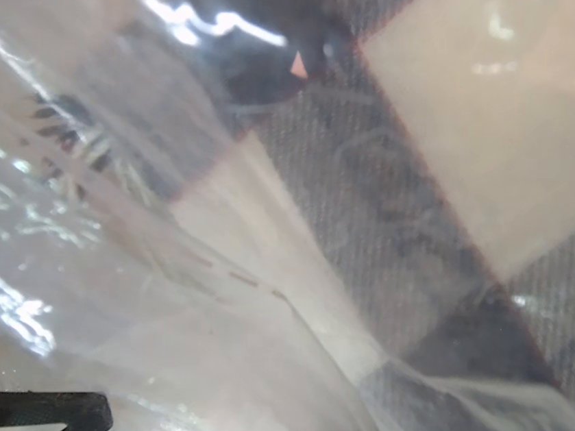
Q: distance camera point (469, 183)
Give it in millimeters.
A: 149 millimeters
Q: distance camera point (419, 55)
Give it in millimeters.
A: 150 millimeters
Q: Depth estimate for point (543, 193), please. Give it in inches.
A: 5.7 inches
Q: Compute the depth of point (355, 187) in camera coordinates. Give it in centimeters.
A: 15.9 centimeters
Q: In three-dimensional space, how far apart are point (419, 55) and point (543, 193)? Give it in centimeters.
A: 5.9 centimeters
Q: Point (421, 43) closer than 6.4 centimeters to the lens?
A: No
